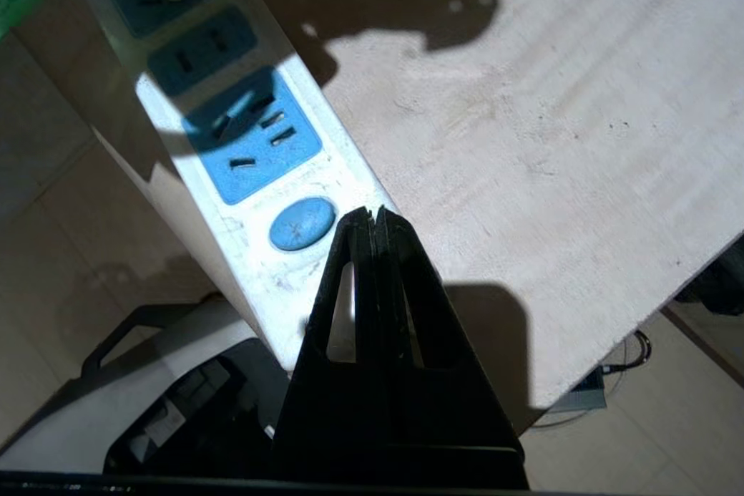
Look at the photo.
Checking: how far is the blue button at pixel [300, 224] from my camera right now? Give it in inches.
4.7

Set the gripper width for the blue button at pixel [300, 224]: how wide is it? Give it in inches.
0.5

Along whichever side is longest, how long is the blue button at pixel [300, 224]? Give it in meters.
0.018

